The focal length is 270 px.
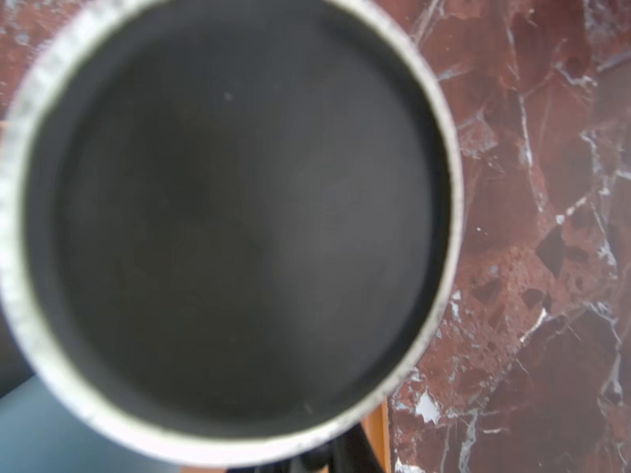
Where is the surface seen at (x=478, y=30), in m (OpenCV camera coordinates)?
(0.100, -0.120, 0.172)

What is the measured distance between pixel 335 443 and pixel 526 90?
222 millimetres

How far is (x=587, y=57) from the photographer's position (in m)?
0.189

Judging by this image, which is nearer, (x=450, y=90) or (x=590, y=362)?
(x=450, y=90)

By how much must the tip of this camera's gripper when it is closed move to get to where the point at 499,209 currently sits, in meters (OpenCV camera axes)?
(0.126, -0.067, 0.087)

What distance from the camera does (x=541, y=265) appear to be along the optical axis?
0.189 m

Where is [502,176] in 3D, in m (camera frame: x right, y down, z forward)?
(0.120, -0.036, 0.180)

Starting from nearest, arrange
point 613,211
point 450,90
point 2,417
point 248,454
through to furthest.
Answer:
point 248,454 → point 2,417 → point 450,90 → point 613,211

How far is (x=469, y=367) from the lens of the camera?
181 millimetres

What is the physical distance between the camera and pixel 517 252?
185 mm

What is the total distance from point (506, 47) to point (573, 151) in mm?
80

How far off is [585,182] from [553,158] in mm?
30

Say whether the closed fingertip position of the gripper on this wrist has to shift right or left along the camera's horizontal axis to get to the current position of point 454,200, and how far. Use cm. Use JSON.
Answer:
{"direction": "right", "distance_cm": 3.7}

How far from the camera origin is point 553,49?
18.4 centimetres

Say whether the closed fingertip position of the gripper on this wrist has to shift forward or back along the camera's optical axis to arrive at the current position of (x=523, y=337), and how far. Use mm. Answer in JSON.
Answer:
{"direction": "forward", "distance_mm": 95}

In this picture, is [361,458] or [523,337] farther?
[523,337]

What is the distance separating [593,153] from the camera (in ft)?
0.636

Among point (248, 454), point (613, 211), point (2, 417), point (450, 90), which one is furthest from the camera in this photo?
point (613, 211)

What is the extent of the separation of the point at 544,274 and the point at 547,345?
4.7cm

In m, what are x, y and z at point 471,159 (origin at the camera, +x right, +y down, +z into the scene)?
(0.098, -0.046, 0.175)

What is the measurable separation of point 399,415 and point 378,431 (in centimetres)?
2.0

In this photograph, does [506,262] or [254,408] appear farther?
[506,262]

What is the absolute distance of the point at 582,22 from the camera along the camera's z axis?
187 mm

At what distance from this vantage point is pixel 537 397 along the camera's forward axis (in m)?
0.194

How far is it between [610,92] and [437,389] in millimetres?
222

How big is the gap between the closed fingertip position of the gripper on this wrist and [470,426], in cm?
15.7

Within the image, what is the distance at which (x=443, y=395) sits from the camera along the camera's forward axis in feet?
0.585
